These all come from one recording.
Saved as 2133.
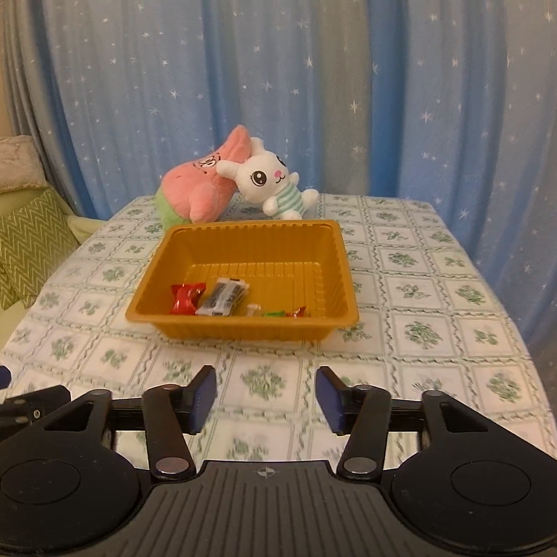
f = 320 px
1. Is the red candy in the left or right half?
left
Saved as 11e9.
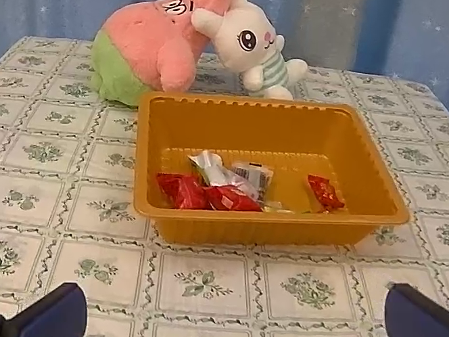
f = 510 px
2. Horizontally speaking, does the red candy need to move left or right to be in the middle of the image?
left
